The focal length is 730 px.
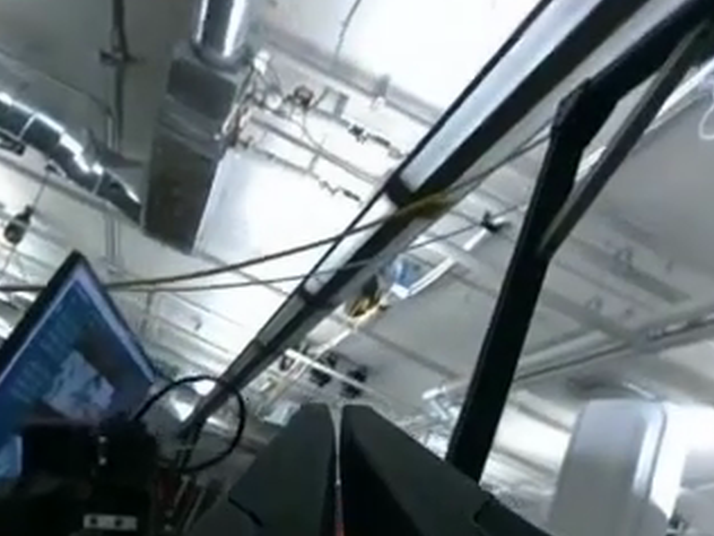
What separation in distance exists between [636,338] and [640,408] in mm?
634

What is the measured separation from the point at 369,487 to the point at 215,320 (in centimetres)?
472.7

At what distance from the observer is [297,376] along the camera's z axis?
492.6 cm

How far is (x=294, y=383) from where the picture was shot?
4.98m

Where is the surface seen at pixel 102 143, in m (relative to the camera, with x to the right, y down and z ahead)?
(-1.305, -0.637, 3.656)

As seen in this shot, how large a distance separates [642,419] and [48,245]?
3.73m

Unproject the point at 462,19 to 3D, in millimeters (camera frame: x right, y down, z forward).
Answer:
(304, -741, 2280)

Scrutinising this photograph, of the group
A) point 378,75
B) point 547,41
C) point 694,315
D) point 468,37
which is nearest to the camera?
point 547,41

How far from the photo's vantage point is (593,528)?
145.40 inches

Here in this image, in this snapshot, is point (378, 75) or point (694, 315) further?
point (694, 315)

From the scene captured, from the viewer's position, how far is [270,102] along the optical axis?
115.71 inches

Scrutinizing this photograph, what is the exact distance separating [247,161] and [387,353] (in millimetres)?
1711

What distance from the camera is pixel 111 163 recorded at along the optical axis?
3.75 m

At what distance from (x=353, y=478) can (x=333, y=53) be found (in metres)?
2.61

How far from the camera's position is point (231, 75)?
2.64 meters

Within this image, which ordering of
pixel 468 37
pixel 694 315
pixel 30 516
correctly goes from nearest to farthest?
1. pixel 30 516
2. pixel 468 37
3. pixel 694 315

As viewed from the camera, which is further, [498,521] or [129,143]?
[129,143]

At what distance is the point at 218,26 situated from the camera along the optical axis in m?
2.42

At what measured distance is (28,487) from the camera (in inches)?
20.02

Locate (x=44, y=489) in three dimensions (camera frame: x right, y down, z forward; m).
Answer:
(-0.231, 0.164, 0.510)

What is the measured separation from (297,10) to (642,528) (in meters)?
2.81

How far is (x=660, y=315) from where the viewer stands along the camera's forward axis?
323.1cm

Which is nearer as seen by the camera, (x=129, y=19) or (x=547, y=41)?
(x=547, y=41)
